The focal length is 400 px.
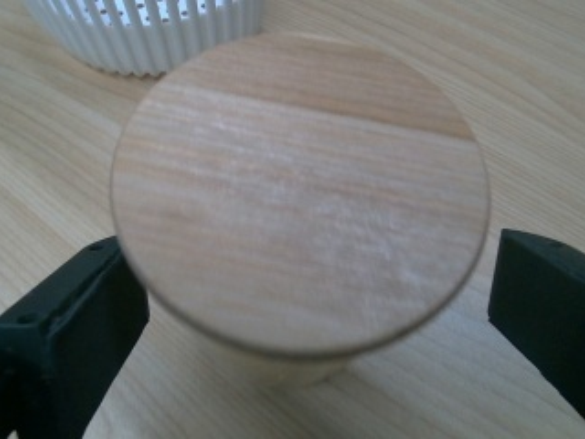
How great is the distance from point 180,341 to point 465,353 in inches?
3.99

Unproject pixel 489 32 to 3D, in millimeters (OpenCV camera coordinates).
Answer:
(109, -104, 222)

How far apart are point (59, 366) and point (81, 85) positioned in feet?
0.552

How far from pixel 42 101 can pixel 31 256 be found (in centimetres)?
7.9

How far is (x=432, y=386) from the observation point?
0.137 meters

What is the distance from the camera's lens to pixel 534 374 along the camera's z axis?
141 millimetres

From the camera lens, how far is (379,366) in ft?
0.456

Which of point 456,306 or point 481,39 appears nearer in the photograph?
point 456,306

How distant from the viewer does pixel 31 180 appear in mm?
163

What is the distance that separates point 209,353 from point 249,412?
0.023 meters

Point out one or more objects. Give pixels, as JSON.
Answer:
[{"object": "lid", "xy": [302, 192]}]

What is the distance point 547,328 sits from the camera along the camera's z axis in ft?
0.260

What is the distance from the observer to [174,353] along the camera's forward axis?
13.6 centimetres

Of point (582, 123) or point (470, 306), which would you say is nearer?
point (470, 306)

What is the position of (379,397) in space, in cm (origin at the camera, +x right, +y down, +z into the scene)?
(2.9, 6.0, 13.5)

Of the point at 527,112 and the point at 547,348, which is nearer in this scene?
the point at 547,348

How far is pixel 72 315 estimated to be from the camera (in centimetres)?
6.2

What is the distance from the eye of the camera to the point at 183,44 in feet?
0.560
